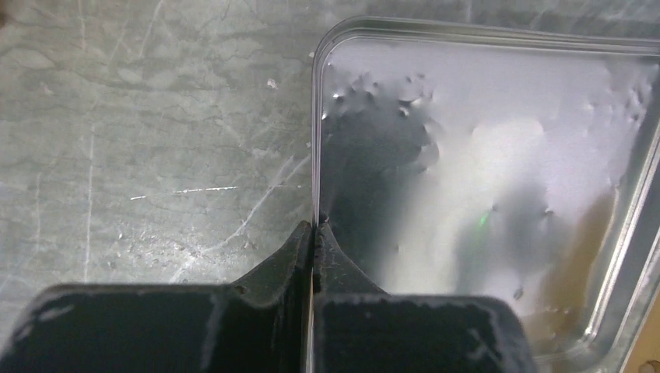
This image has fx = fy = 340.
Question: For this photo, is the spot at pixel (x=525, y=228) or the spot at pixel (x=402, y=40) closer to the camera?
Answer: The spot at pixel (x=402, y=40)

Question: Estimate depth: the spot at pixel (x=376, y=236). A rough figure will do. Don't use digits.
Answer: Six inches

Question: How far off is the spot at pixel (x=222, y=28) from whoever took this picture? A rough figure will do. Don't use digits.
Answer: Six inches

